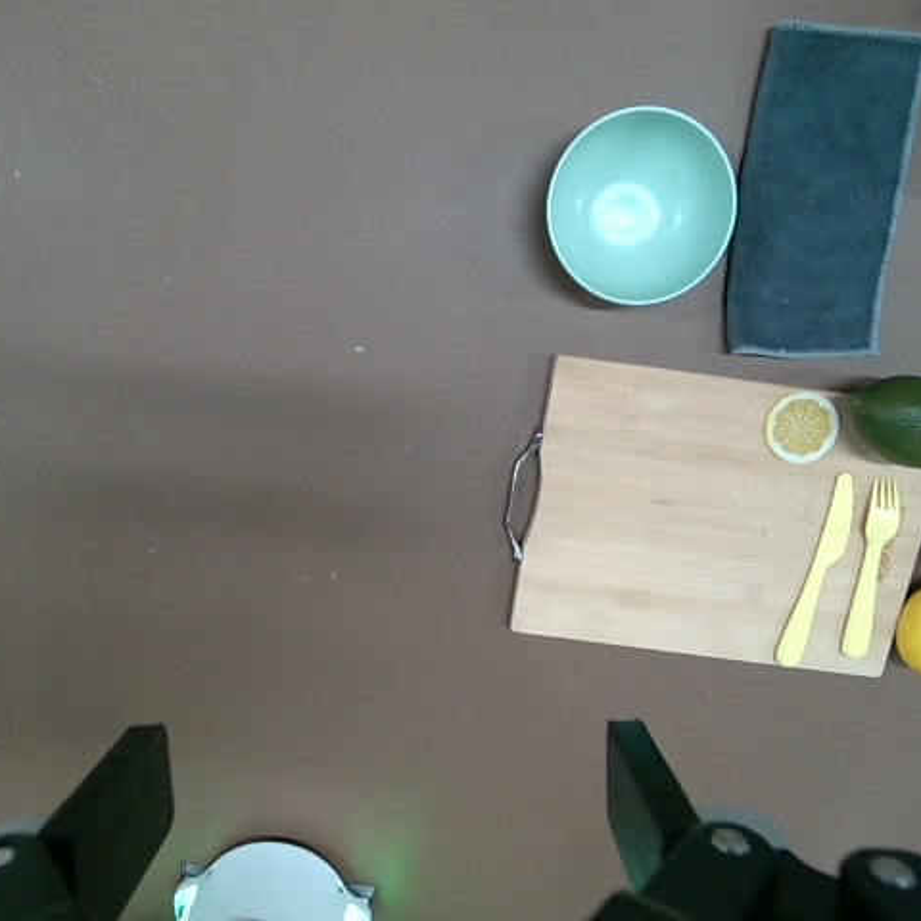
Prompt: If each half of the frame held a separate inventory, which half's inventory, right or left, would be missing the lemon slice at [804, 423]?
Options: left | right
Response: left

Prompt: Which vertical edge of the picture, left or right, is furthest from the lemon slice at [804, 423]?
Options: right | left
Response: left

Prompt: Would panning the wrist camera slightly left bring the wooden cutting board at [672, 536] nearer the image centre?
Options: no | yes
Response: no

